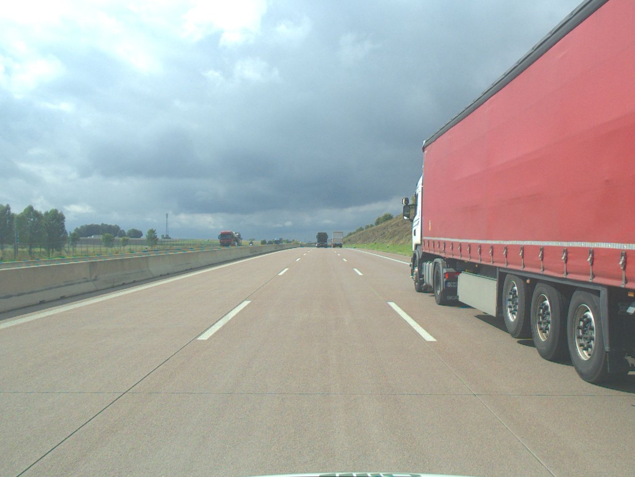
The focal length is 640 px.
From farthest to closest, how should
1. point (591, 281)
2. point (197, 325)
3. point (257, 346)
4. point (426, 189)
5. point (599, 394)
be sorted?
point (426, 189), point (197, 325), point (257, 346), point (591, 281), point (599, 394)

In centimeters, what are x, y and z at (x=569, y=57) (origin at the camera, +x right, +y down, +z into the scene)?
(301, -205, 756)

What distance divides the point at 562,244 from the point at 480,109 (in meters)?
4.69

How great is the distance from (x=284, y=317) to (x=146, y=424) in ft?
23.0

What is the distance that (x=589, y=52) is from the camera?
6936 mm

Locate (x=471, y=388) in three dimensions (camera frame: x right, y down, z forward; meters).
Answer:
(1.61, 1.49, 6.66)

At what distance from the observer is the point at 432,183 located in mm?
16440

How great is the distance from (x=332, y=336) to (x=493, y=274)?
4.15 metres

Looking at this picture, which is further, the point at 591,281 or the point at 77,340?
the point at 77,340

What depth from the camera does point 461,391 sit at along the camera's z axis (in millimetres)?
6516

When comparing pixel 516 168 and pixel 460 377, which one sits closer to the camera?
pixel 460 377

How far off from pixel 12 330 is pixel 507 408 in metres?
8.18

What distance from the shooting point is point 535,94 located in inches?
337

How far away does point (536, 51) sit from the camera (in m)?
8.54

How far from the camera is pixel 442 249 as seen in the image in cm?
1480

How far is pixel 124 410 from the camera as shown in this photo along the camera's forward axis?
570cm

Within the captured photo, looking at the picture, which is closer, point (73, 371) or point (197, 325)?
point (73, 371)

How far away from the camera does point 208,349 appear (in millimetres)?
8876

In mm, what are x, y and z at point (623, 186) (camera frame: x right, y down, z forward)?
(2964, -476, 6120)

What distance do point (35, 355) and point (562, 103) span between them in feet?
24.1

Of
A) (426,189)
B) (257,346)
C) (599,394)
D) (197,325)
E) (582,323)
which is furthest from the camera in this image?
(426,189)

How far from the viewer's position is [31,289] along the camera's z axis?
14617mm

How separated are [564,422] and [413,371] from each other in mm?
2319
